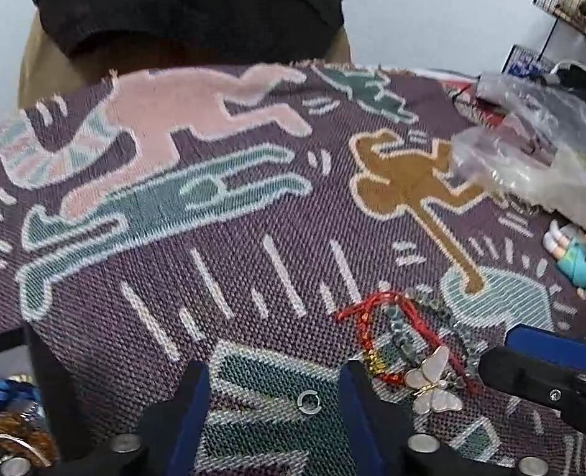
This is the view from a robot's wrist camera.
### When you look at this picture and think about how far things are from the camera, which would you say is nearer, the point at (202, 334) or the point at (335, 86)? Use a full sentence.
Of the point at (202, 334) and the point at (335, 86), nearest the camera position is the point at (202, 334).

### I want to know how far the point at (136, 185) is from the camera. (Unit: inches) Use a full sentence.
Looking through the camera, the point at (136, 185) is about 10.6 inches away.

### Could you check which is nearer to the camera, the point at (555, 206) or the point at (181, 326)? Use a full sentence.
Of the point at (555, 206) and the point at (181, 326), the one in front from the camera's view is the point at (181, 326).

### Distance of the point at (332, 342) from camera < 10 inches? Answer yes or no.
Yes

### Please report the distance between the lens and the point at (480, 174). (Unit: inches) Use a full sentence.
In this image, the depth of the point at (480, 174) is roughly 12.5 inches.

### How far is the point at (555, 206) located from the point at (480, 174) in inches? Reply in plain English.
Straight-line distance, the point at (555, 206) to the point at (480, 174): 3.2 inches.

